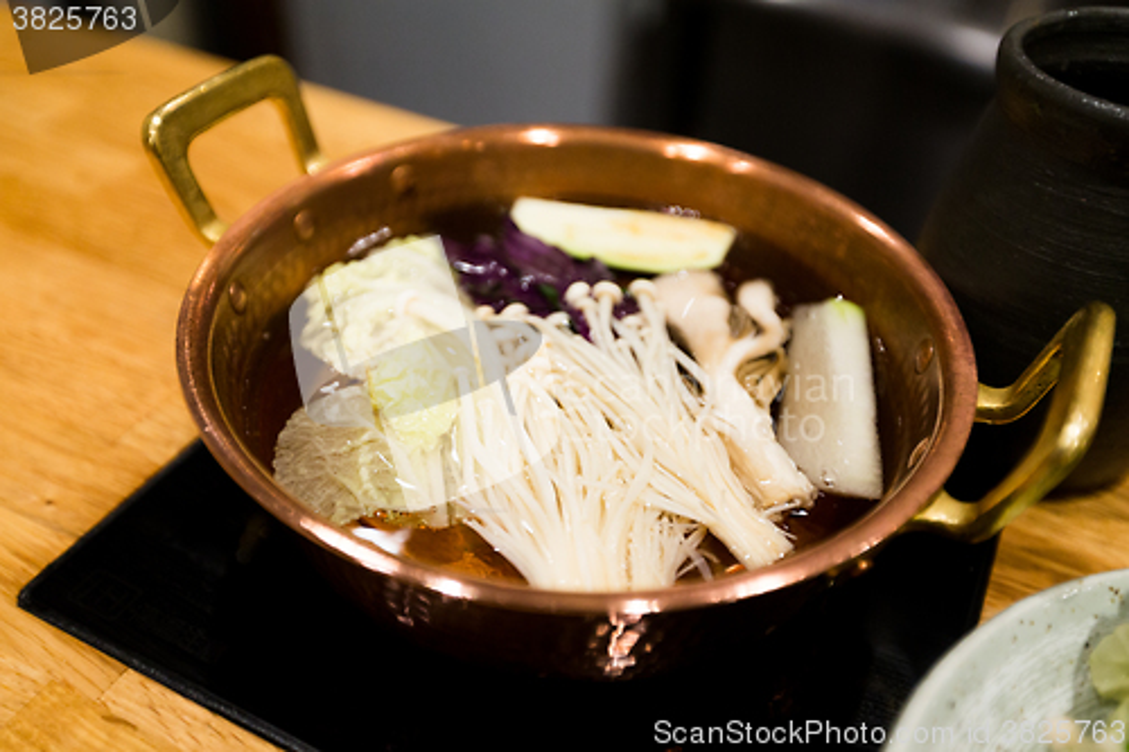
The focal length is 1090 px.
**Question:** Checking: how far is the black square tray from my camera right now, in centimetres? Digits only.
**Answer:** 28.5

